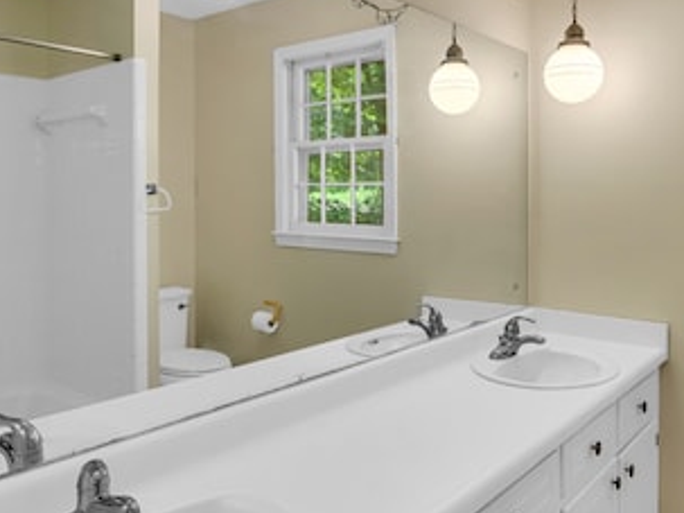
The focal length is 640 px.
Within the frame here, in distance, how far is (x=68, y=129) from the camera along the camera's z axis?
117 centimetres

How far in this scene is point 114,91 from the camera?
1.24 metres

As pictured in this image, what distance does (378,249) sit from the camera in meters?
1.94

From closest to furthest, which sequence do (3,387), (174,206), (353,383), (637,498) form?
(3,387) → (174,206) → (353,383) → (637,498)

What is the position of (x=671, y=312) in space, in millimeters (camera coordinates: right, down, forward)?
(1208, 200, 2348)

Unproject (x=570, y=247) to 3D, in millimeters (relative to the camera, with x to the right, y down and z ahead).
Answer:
(911, -42, 2549)

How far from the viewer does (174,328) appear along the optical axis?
1.43m

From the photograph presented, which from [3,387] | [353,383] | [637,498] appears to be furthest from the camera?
[637,498]

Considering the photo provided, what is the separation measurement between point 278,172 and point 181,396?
59cm

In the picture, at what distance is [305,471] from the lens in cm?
133

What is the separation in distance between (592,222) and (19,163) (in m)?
2.06

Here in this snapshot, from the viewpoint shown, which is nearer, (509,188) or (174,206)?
(174,206)

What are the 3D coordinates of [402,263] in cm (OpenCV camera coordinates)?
(19, 2, 202)

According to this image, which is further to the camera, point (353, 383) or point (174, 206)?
point (353, 383)

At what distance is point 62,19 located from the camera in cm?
114

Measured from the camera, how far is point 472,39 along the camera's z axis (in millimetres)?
2248

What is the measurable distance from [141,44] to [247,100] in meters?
0.32

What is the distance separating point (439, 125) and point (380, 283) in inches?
23.3

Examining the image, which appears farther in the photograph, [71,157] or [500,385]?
[500,385]

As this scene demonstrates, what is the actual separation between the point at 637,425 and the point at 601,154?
0.99 meters

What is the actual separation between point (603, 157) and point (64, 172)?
78.0 inches

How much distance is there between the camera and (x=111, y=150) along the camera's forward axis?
125 centimetres

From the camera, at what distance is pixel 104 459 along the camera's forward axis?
1.23m
